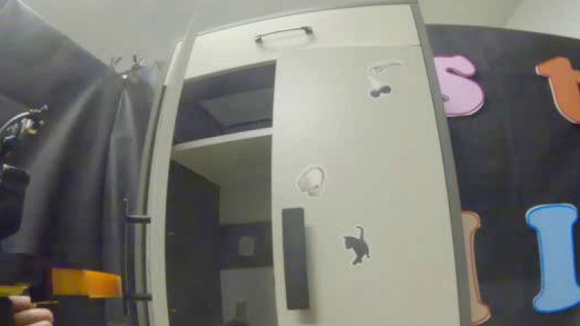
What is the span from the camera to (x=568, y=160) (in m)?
0.748

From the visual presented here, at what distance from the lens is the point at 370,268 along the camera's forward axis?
1.315 feet

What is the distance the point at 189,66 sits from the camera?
737 mm

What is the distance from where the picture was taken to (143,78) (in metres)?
1.159

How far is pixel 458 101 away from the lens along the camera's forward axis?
890 millimetres

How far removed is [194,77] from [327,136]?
0.387 m

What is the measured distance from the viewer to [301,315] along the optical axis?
1.241 feet

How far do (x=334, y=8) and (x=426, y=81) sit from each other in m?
0.332

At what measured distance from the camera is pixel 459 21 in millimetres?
2100

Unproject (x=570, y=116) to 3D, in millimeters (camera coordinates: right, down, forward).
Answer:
(766, -207, 787)

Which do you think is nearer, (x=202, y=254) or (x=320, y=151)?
(x=320, y=151)

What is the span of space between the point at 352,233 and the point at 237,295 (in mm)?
490

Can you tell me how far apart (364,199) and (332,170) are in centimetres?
6.0

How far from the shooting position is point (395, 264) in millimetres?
401

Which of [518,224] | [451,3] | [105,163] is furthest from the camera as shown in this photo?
[451,3]

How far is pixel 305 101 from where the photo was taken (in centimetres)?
51.1

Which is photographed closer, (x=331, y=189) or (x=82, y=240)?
(x=331, y=189)

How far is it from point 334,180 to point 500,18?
236.4cm

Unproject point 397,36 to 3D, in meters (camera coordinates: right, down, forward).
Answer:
(0.189, -0.290, 0.638)

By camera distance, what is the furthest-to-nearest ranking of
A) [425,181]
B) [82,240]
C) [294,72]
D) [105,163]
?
[105,163] > [82,240] > [294,72] > [425,181]

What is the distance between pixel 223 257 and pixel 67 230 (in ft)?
1.517

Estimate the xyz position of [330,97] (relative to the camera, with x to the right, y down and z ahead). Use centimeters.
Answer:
(5.4, -10.9, 51.2)
